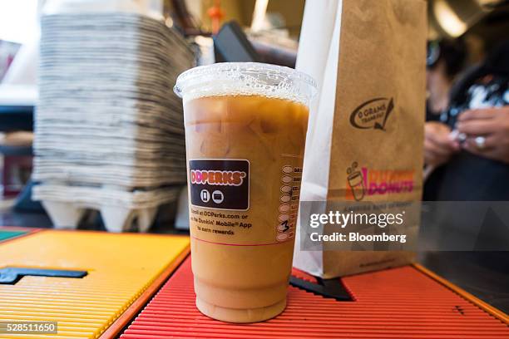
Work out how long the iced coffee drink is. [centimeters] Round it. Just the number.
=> 18
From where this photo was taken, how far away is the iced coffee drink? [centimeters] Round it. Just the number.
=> 23
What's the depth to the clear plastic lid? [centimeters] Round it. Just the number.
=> 23
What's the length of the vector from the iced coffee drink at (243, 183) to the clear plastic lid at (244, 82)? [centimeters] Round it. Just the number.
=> 7
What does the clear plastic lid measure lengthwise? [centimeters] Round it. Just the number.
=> 10
